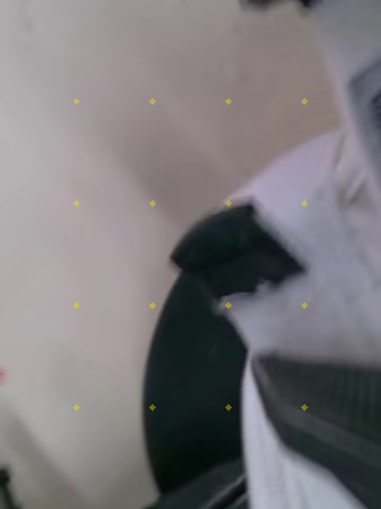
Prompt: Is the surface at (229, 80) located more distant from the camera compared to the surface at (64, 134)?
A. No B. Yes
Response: A

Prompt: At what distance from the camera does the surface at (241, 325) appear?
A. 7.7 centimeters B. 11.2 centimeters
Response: B

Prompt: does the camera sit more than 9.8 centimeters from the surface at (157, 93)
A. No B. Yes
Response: B

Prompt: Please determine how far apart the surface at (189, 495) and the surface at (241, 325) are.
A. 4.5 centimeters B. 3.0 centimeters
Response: A

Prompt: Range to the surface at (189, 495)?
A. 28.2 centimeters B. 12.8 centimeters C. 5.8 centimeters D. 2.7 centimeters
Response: B

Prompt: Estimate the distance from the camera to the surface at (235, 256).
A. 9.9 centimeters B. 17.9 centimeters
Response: A

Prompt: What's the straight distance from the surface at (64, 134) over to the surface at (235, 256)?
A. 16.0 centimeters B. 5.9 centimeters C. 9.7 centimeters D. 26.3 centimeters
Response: C

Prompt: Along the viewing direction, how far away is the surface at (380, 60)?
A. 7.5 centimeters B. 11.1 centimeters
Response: A

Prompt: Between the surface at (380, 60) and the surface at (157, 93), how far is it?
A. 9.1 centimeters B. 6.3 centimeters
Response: A

